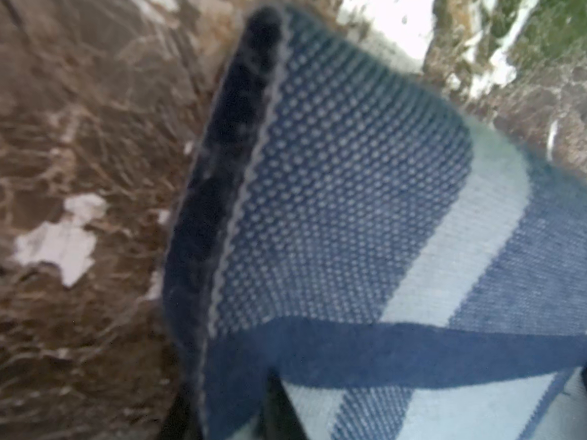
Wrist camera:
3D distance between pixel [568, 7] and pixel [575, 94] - 4 cm
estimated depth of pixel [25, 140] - 5 cm
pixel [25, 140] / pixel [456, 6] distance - 11 cm
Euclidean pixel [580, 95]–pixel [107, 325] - 19 cm
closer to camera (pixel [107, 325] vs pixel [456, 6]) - Pixel [107, 325]
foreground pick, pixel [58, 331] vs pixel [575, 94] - Pixel [58, 331]
